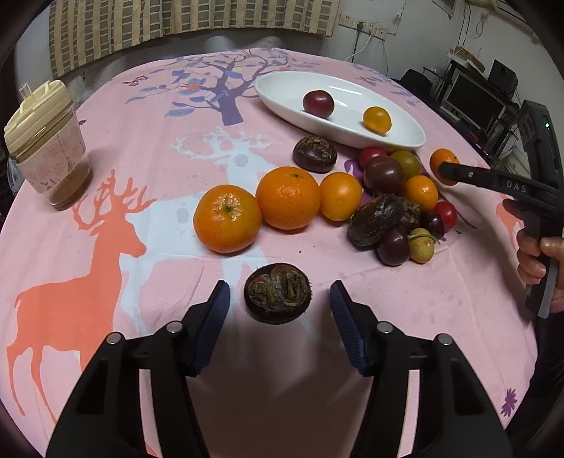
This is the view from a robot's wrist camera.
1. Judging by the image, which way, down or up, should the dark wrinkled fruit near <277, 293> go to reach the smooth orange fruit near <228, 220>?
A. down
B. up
B
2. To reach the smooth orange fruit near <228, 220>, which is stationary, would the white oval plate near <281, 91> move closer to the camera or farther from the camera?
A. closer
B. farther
A
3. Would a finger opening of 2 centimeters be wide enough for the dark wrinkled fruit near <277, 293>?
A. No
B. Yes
A
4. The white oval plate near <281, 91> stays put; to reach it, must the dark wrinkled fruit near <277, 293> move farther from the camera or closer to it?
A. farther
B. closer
A
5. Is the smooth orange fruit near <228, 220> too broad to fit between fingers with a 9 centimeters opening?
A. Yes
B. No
B
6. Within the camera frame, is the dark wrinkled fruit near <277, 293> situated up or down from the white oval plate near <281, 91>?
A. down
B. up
A
